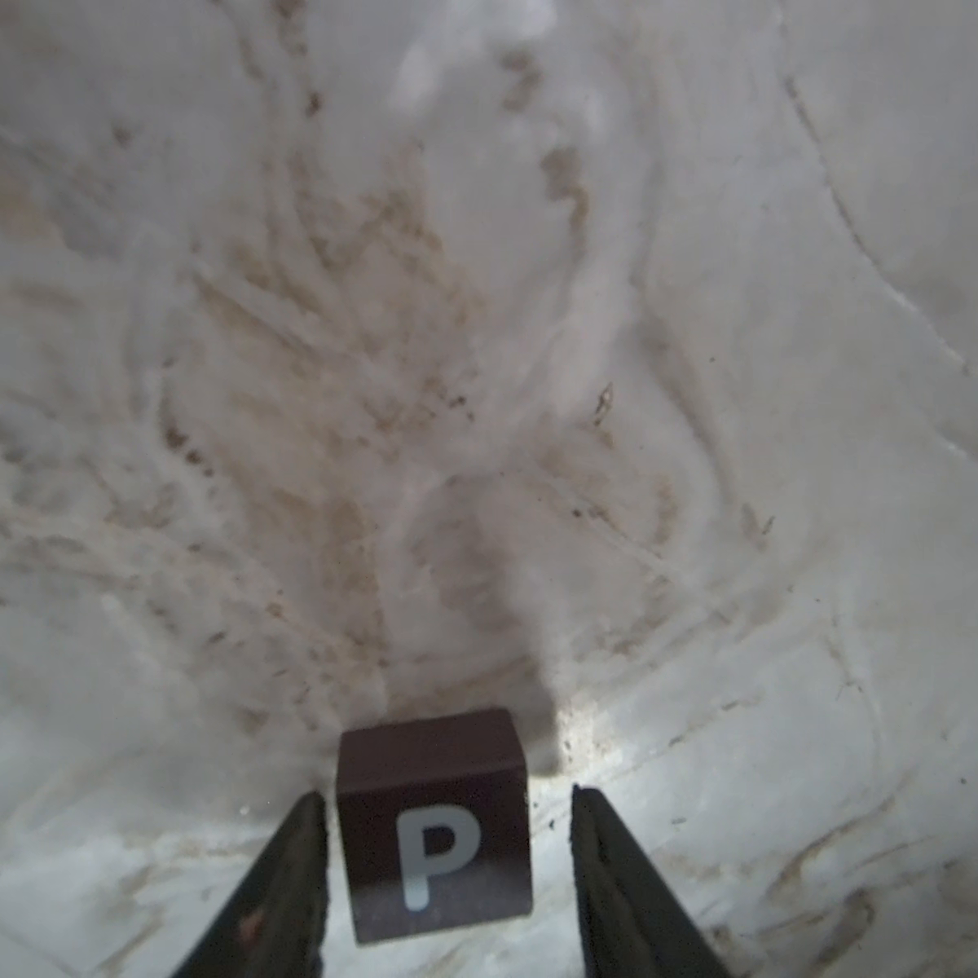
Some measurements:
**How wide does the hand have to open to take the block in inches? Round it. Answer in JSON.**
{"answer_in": 1}

